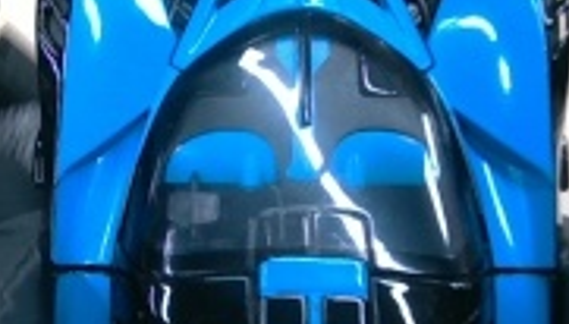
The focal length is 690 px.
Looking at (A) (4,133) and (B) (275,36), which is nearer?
(B) (275,36)

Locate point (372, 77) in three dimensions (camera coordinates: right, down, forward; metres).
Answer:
(0.010, -0.009, 0.078)

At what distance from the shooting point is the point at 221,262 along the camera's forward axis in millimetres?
72

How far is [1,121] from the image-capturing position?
11.8 centimetres

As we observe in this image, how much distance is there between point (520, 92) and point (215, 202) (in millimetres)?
37

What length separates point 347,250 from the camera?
72 mm

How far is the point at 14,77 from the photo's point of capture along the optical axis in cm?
12.3

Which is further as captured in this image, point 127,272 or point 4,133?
point 4,133

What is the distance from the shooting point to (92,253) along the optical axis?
74 mm

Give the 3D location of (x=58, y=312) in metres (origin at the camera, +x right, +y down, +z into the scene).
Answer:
(-0.025, 0.017, 0.074)

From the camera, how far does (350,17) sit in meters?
0.08

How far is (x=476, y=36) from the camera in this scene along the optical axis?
81 mm

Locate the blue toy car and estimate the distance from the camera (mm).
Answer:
(303, 231), 72 mm

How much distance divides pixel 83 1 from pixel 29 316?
1.44 inches

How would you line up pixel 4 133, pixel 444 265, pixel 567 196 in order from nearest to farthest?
pixel 444 265 → pixel 4 133 → pixel 567 196

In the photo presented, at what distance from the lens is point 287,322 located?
69 millimetres
